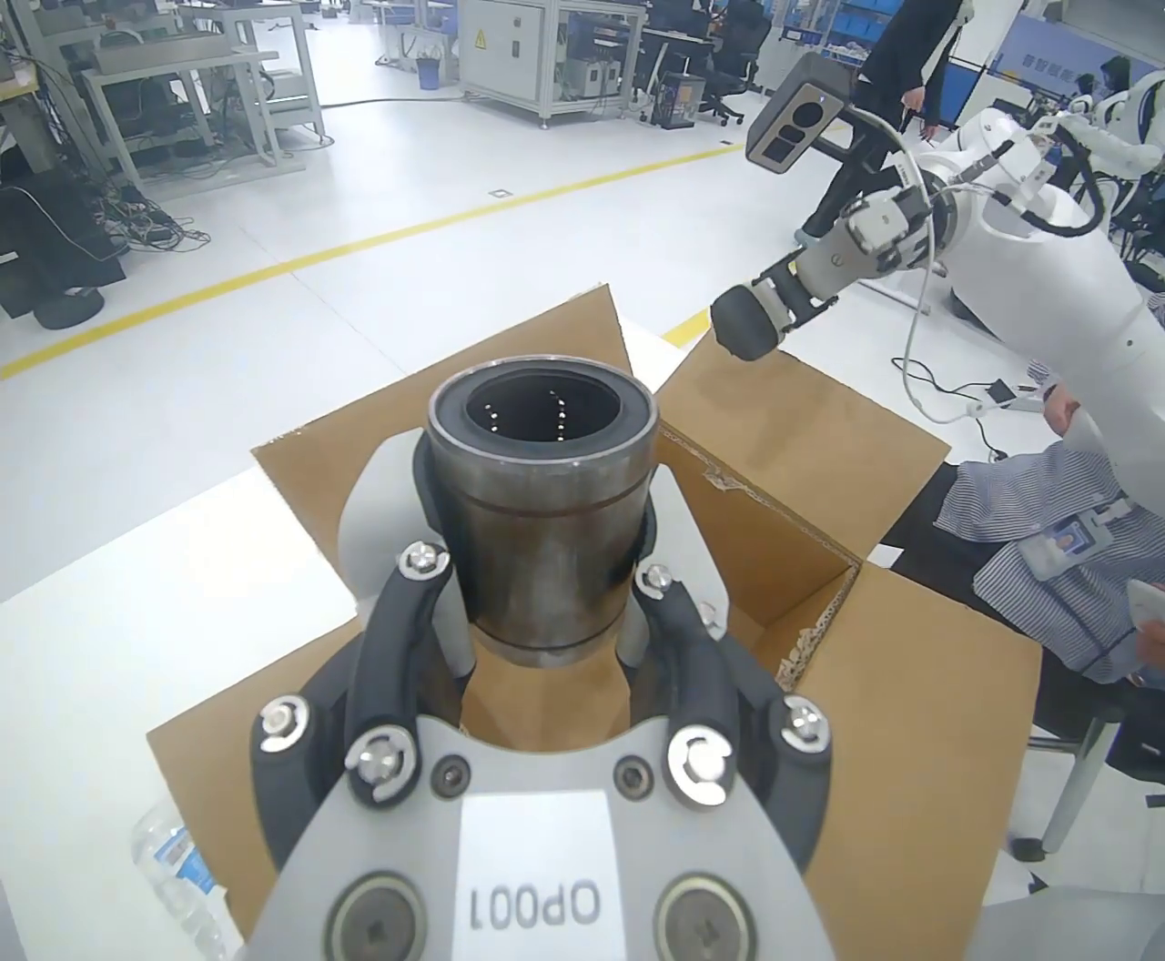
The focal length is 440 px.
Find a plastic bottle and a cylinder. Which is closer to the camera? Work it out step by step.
Plastic bottle: at (174, 865), depth ≈ 26.3 cm
Cylinder: at (541, 510), depth ≈ 8.7 cm
Depths: 8.7 < 26.3
Closer to the camera: cylinder
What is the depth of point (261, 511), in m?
0.503
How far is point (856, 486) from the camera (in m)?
0.359
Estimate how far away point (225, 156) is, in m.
2.800
